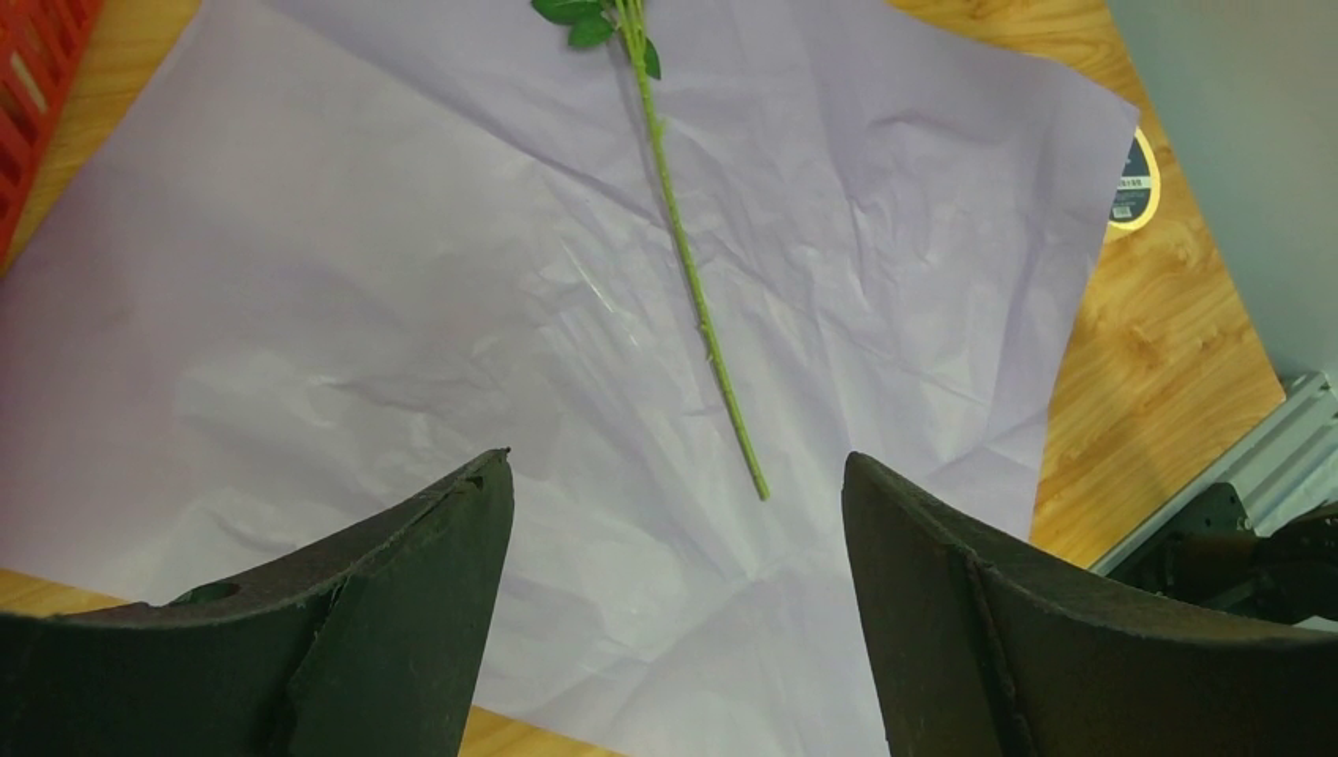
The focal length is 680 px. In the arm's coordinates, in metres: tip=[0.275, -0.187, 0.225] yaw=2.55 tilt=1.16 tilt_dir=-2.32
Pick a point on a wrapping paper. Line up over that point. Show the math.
Wrapping paper: pixel (395, 316)
Where the gripper would land: (524, 512)
Offset right in the picture: about -0.069 m
Offset up in the picture: about 0.092 m
Picture right, in the arm's axes = (cos(yaw), sin(yaw)) = (cos(2.55), sin(2.55)) = (-0.830, 0.558)
Picture up, in the arm's axes = (-sin(yaw), cos(yaw)) = (-0.558, -0.830)
Move = offset right * picture right + offset up * picture up = -0.069 * (-0.830, 0.558) + 0.092 * (-0.558, -0.830) = (0.006, -0.115) m
New position = tip + move = (0.275, -0.187) + (0.006, -0.115) = (0.281, -0.302) m
Distance to move = sqrt(0.006^2 + (-0.115)^2) = 0.115 m
Already lined up (within 0.02 m)? 0.115 >= 0.02, so no
